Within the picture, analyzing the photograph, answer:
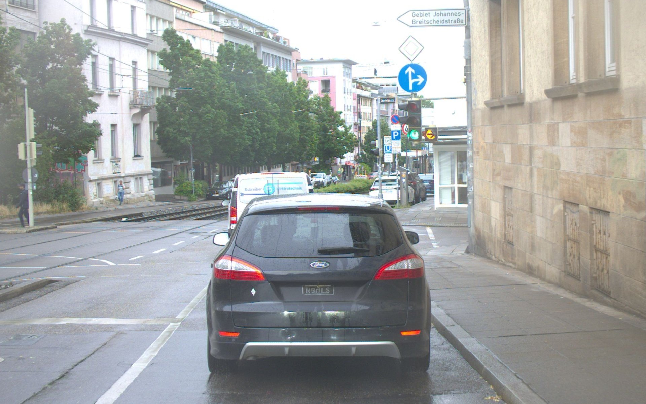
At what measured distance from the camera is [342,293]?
8.39 m

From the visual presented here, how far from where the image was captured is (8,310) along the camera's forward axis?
580 inches

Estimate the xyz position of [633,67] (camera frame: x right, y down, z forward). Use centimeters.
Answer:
(320, -133, 1181)

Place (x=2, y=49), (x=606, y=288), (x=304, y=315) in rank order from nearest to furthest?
(x=304, y=315) → (x=606, y=288) → (x=2, y=49)

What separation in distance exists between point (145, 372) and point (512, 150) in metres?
10.8

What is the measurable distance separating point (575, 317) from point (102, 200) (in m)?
60.8

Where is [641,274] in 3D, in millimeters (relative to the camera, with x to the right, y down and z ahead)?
(3252, 773, 11685)

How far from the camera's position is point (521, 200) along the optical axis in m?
18.9

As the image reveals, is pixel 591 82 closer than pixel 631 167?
No

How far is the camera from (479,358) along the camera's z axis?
9.97 m

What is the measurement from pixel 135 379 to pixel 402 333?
2330 millimetres

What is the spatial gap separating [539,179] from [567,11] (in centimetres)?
289

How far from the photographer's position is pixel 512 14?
20008mm

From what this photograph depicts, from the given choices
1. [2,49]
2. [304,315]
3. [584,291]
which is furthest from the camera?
[2,49]

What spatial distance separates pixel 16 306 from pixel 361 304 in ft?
27.0

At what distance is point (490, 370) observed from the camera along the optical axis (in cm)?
923

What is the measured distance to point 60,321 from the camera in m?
13.6

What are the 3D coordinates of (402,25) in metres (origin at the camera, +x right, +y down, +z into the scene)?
(1.62, -3.38, 22.84)

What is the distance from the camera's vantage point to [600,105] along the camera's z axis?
43.1ft

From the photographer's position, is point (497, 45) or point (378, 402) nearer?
point (378, 402)

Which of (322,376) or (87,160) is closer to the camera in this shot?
(322,376)

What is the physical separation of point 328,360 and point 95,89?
5581 centimetres

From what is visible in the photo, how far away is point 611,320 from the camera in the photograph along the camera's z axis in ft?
37.4
